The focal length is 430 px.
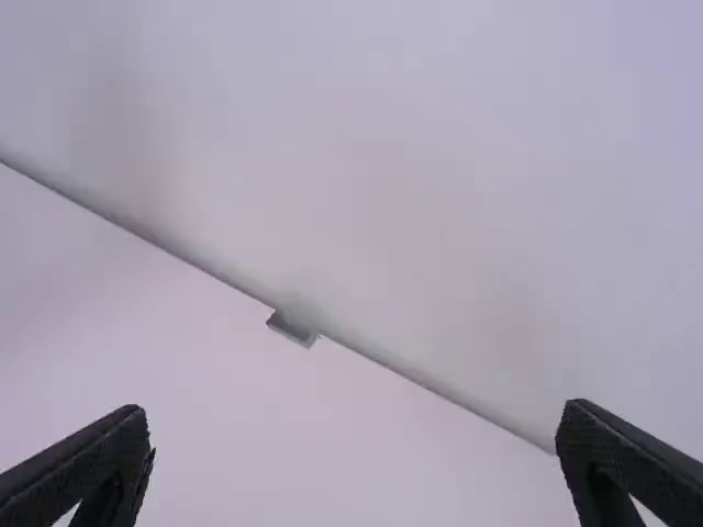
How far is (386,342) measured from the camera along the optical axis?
55.0 centimetres

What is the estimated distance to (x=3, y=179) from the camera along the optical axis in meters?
0.615

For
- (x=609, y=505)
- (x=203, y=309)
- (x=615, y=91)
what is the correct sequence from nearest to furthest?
1. (x=609, y=505)
2. (x=615, y=91)
3. (x=203, y=309)

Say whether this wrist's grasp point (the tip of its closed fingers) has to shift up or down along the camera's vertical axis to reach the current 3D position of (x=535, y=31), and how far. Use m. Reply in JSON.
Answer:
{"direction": "up", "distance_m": 0.212}

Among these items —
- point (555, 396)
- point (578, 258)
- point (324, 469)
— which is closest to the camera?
point (578, 258)

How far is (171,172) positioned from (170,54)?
14.6 cm

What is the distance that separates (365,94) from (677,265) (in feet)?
1.017

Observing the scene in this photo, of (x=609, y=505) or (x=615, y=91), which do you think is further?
(x=615, y=91)

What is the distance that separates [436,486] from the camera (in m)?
0.445

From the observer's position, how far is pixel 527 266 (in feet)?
1.377

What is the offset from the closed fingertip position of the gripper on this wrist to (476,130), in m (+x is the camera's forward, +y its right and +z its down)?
(0.277, 0.106, -0.155)

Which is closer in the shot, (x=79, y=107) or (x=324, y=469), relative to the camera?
(x=324, y=469)

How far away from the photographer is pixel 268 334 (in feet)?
1.760

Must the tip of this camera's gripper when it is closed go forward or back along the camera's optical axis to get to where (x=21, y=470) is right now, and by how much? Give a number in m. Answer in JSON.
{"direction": "back", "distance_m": 0.030}

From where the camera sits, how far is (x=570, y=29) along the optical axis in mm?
309

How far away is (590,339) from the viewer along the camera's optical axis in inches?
17.04

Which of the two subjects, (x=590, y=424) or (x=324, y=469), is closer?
(x=590, y=424)

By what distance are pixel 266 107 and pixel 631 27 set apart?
0.320m

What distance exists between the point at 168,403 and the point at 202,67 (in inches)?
13.86

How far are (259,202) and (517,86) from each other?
30.8cm

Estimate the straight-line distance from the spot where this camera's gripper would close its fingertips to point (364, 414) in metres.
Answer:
0.413

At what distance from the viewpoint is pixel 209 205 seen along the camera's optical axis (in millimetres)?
555

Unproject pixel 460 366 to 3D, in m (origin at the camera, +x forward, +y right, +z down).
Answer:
(0.521, 0.131, 0.118)

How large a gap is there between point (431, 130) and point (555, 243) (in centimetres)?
15.5

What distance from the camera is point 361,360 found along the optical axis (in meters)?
0.543

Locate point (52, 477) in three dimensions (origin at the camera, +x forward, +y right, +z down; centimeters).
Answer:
(6.6, -4.6, 3.2)

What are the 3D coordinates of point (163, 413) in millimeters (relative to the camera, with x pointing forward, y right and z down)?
(428, -190, 145)
